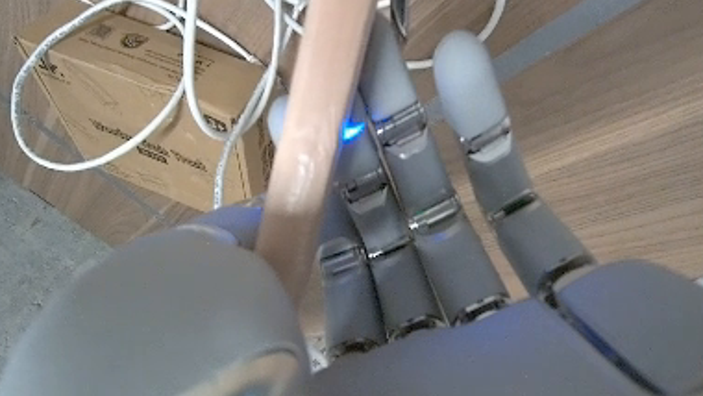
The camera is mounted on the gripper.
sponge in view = No.
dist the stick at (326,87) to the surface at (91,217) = 0.783 m.
